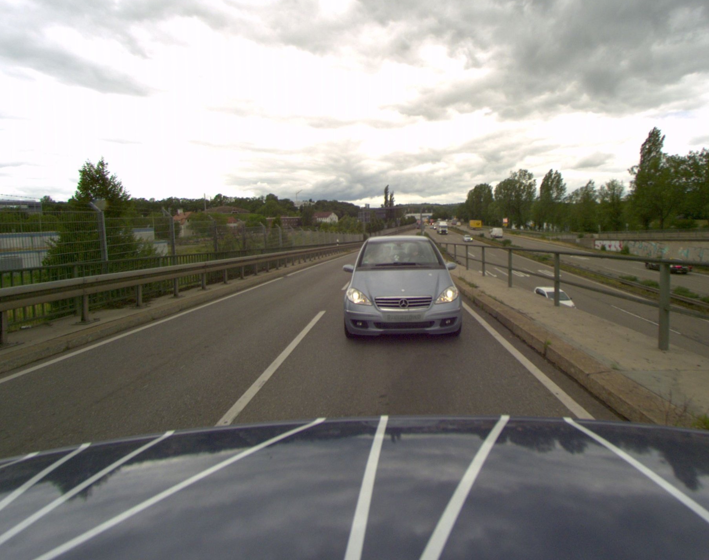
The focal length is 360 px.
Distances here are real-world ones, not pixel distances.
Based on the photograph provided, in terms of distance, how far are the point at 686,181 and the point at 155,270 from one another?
2395 inches

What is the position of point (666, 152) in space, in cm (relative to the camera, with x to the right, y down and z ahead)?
(5050, -2053, 5175)

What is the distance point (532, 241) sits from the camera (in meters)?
75.0

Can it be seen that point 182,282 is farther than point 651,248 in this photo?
No

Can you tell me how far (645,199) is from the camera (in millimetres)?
53996

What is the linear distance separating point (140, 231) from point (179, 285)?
203cm

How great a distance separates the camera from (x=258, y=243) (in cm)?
1694

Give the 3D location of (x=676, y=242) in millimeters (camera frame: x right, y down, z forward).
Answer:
(39257, -4536, 40092)

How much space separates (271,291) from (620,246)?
193 ft

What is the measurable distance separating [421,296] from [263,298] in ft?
21.3

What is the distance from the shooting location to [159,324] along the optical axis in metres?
7.67

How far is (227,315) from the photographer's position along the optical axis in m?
8.40

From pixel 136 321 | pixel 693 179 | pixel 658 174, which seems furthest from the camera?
pixel 658 174

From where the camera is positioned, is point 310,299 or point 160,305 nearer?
point 160,305

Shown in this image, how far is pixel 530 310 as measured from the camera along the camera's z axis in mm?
6705

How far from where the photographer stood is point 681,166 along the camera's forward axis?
151ft

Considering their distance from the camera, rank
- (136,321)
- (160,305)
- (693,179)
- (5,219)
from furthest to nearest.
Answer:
1. (693,179)
2. (160,305)
3. (136,321)
4. (5,219)

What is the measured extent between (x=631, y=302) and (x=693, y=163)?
3653cm

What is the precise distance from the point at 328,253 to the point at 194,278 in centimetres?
1944

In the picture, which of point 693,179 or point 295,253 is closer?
point 295,253

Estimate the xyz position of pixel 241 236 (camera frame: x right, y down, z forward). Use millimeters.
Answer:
(-4662, -1861, 15261)

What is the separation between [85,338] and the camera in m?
6.38

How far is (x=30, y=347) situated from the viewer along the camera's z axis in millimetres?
6002
